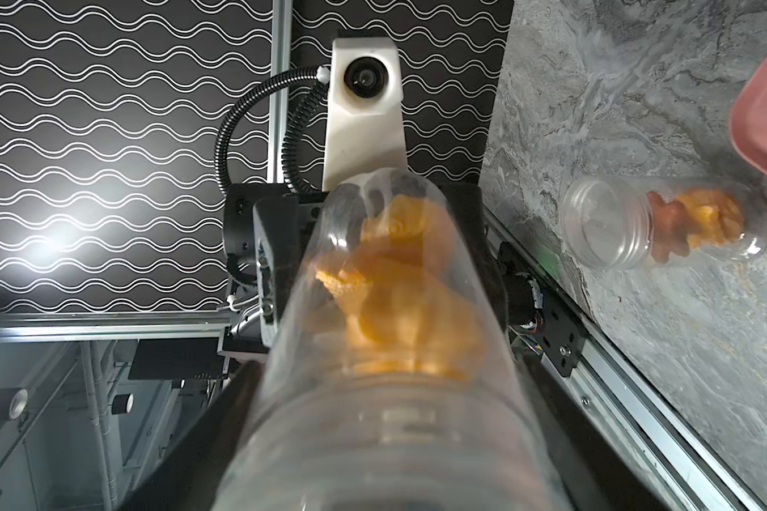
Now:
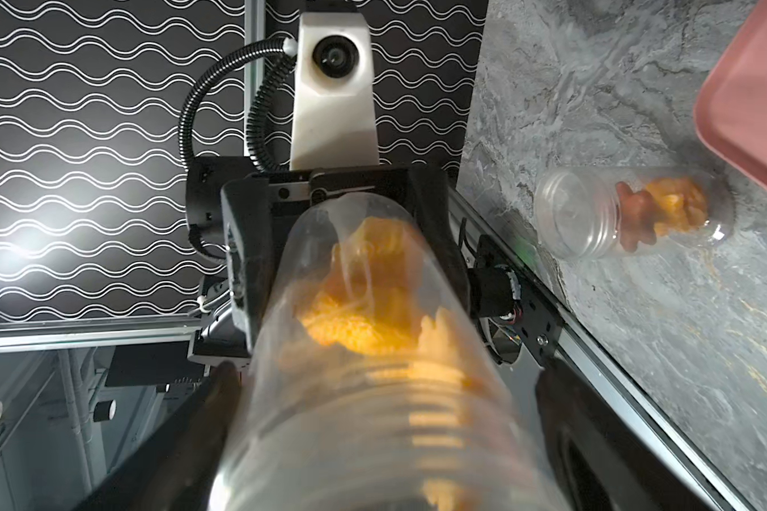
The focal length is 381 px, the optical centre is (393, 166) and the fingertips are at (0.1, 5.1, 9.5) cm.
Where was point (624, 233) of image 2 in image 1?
[656, 243]
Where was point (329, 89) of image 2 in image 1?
[360, 108]
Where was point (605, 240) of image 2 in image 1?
[636, 251]
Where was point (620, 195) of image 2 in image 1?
[652, 205]
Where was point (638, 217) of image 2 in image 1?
[671, 228]
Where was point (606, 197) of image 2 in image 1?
[638, 207]
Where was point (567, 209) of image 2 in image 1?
[596, 219]
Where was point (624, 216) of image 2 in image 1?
[656, 227]
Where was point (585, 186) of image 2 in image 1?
[616, 195]
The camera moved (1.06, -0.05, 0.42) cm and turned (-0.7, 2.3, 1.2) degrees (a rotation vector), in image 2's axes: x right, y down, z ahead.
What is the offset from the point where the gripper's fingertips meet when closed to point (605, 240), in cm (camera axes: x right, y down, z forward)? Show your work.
In image 1: (636, 251)
Lens distortion: small, but non-square pixels can throw off triangulation
Depth ≈ 25.7 cm
Right of the camera ≈ 14.4 cm
Down from the camera ≈ 4.7 cm
From the fingertips = (right, down, depth) - fingertips = (14.4, 4.7, 25.7) - (0.1, 5.1, 9.5) = (14.3, -0.4, 16.2) cm
Would closing now pinch that exact spot? no
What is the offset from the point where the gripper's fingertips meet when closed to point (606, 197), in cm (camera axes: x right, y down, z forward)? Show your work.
In image 1: (638, 207)
Lens distortion: small, but non-square pixels can throw off triangulation
Depth ≈ 25.8 cm
Right of the camera = (x - centre x) × depth / focal length = (606 - 393) × 25.8 / 381 = 14.4 cm
Down from the camera = (y - centre y) × depth / focal length = (197 - 166) × 25.8 / 381 = 2.1 cm
From the fingertips = (right, down, depth) - fingertips = (14.4, 2.1, 25.8) - (0.1, 5.1, 9.5) = (14.3, -3.0, 16.3) cm
Would closing now pinch that exact spot? no
